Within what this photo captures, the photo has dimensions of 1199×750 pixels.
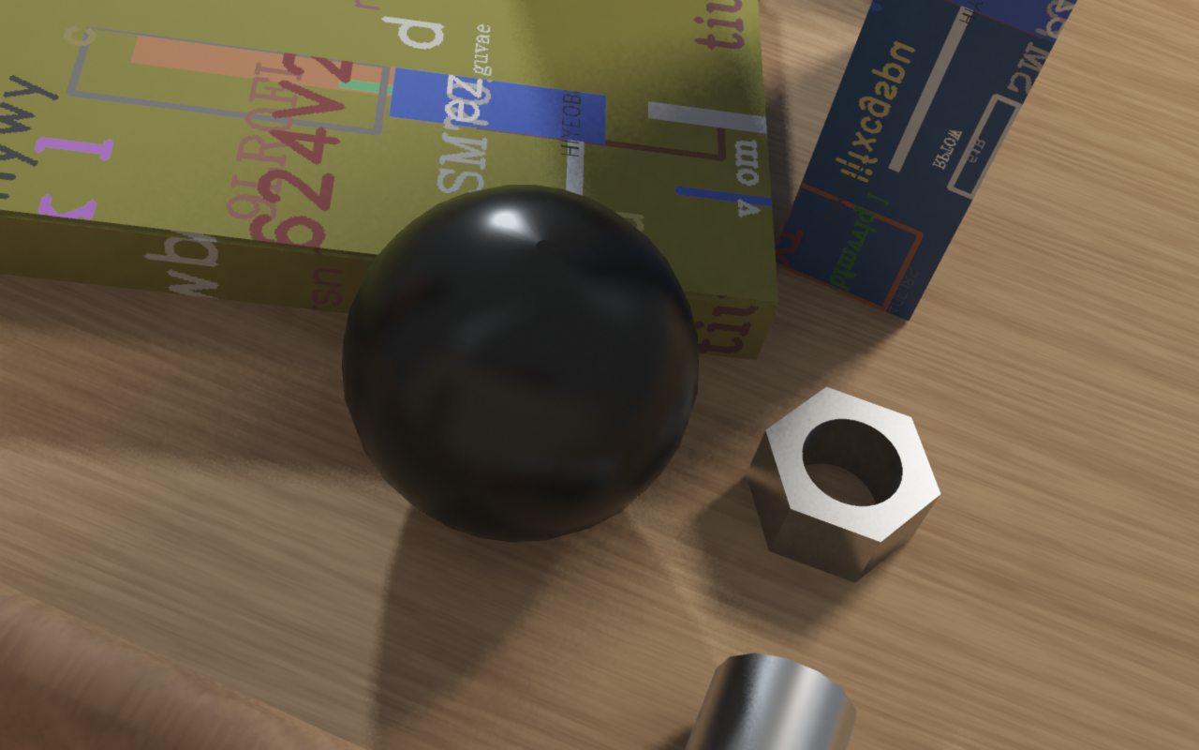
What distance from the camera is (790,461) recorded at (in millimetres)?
311

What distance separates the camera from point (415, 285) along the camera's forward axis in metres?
0.268

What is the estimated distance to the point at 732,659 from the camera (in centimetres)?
28.0

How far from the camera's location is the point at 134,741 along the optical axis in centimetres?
24.8

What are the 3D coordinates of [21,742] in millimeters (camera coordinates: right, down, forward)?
(-93, 59, 251)

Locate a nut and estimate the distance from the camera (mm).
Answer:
(853, 449), 327 mm

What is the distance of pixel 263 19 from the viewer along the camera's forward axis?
35.6 cm

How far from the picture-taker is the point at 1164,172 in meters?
0.406

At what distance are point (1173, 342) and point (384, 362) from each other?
0.201 metres

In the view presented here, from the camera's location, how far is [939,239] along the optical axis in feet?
1.109

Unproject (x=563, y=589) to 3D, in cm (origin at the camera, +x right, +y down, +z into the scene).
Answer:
(-0.7, 4.2, 30.5)

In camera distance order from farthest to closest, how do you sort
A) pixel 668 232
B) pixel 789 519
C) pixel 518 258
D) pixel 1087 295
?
pixel 1087 295 → pixel 668 232 → pixel 789 519 → pixel 518 258

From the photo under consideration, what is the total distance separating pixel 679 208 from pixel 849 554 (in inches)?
3.37

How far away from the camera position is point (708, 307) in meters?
0.332

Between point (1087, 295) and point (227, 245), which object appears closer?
point (227, 245)

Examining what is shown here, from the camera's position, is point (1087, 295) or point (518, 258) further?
point (1087, 295)

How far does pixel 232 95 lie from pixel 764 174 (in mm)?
119

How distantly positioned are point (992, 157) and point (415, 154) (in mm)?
122
